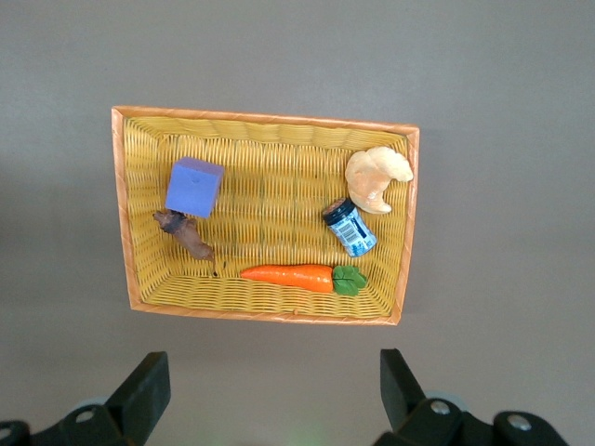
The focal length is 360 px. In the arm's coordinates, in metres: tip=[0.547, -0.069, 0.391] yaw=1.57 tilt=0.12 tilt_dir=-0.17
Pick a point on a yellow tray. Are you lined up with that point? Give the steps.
Yellow tray: pixel (284, 162)
Where the gripper would land: (295, 203)
Error right in the image: about -0.015 m
Error up in the image: about 0.062 m
Image right, in the arm's axes = (cos(yaw), sin(yaw)) = (cos(1.57), sin(1.57)) = (0.001, 1.000)
Image up, in the arm's axes = (-sin(yaw), cos(yaw)) = (-1.000, 0.001)
Move = error right * image right + error up * image up = -0.015 * (0.001, 1.000) + 0.062 * (-1.000, 0.001) = (-0.062, -0.015) m
New position = tip + move = (0.547, -0.069) + (-0.062, -0.015) = (0.485, -0.084) m
Length of the move = sqrt((-0.062)^2 + (-0.015)^2) = 0.064 m
Lined up (within 0.02 m)? 0.064 >= 0.02, so no
